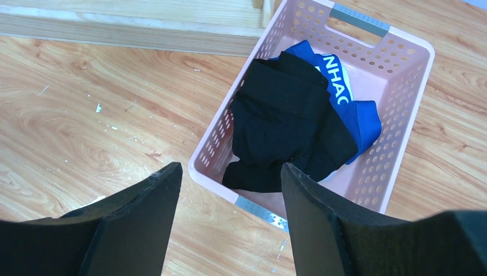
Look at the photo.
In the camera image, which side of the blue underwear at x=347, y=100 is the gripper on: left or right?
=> Left.
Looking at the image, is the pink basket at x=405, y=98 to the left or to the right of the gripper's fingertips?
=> Right.
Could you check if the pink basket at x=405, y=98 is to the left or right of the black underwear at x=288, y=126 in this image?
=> Right.
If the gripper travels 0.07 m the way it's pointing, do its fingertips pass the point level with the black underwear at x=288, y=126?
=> No.
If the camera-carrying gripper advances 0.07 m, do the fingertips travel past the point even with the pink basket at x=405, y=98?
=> No.
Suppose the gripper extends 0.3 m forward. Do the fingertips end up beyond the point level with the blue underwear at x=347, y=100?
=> Yes.
